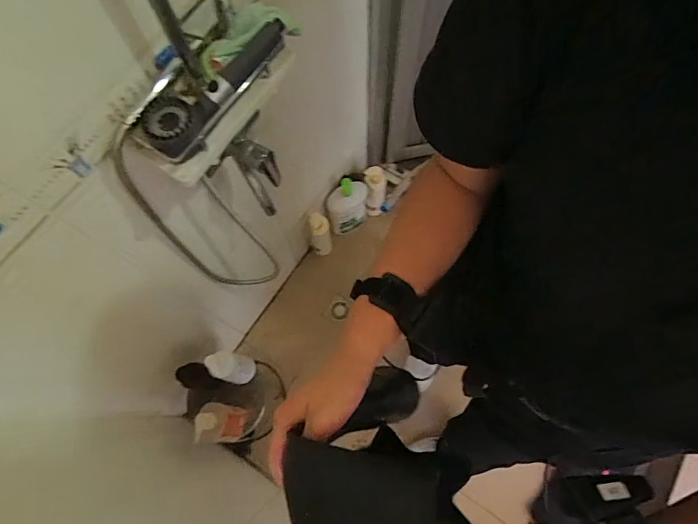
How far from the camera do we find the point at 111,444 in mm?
923

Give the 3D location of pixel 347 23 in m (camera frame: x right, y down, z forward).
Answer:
(-0.004, -0.612, 1.078)

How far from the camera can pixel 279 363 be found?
5.046ft

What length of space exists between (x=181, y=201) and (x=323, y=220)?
638 millimetres

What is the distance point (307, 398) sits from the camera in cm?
37.6

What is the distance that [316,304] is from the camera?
1.629 meters

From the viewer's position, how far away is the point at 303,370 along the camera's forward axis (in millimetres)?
1553

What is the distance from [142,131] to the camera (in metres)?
0.564

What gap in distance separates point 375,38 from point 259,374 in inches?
45.16

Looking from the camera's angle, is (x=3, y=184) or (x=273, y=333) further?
(x=273, y=333)

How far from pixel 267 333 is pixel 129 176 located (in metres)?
0.965

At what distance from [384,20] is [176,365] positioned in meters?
1.156

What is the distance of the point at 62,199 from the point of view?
59.3 centimetres

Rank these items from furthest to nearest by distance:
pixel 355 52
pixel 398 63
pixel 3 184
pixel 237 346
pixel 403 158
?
pixel 403 158
pixel 237 346
pixel 398 63
pixel 355 52
pixel 3 184

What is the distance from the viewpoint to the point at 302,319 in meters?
1.613

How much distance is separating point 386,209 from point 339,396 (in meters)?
1.325

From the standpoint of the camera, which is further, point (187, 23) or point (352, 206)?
point (352, 206)

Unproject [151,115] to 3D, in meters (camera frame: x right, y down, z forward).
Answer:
(-0.270, -0.200, 0.574)

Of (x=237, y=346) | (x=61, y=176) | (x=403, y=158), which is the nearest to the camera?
(x=61, y=176)

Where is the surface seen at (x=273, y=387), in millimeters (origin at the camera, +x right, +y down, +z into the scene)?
(-262, 436, 1456)

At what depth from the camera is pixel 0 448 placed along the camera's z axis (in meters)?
0.733

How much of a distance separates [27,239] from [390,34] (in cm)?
106.9

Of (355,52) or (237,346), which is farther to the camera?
(237,346)
